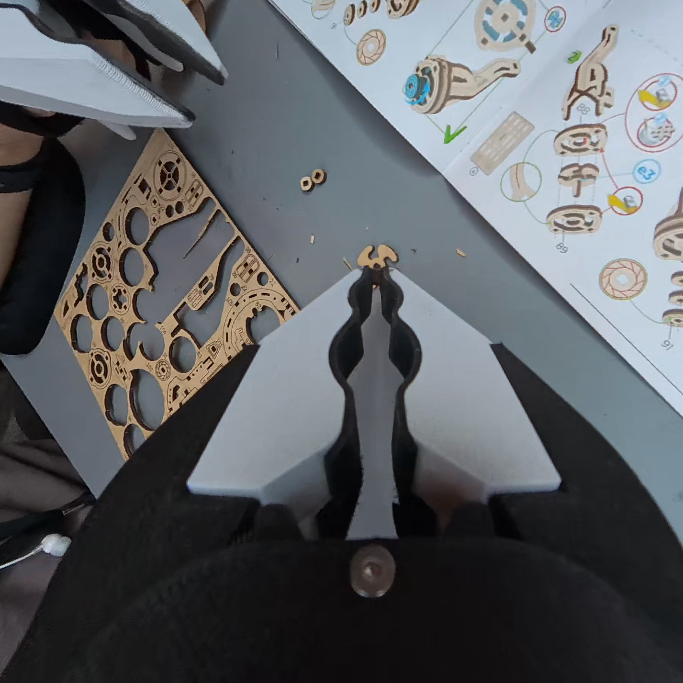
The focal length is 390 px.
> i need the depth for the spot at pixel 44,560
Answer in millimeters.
314 mm
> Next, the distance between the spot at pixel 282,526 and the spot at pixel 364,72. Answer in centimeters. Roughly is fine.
17 cm
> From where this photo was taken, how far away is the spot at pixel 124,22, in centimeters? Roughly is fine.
14 cm
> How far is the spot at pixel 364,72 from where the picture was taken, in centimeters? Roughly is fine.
16 cm
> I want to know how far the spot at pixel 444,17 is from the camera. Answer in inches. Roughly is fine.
5 in
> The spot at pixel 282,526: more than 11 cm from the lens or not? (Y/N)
N
